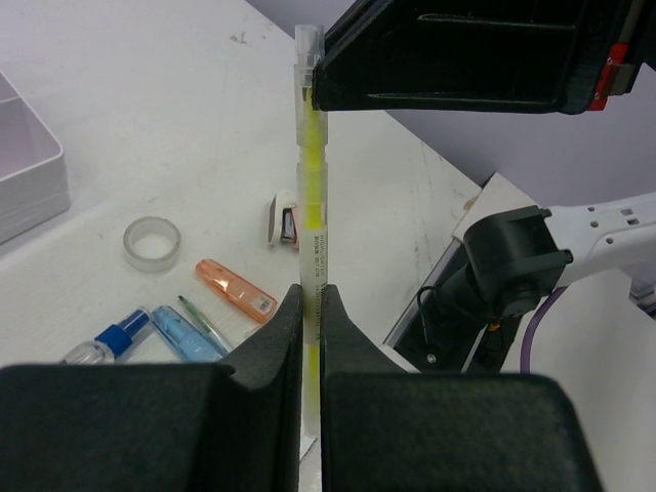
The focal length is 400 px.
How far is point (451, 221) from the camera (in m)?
0.56
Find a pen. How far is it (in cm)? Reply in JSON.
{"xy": [199, 317], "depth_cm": 35.7}
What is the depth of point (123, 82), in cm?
48.0
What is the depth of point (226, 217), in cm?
42.9
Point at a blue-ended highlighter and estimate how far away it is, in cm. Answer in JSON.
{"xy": [192, 345], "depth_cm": 33.3}
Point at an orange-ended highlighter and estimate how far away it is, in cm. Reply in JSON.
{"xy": [253, 301], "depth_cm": 37.5}
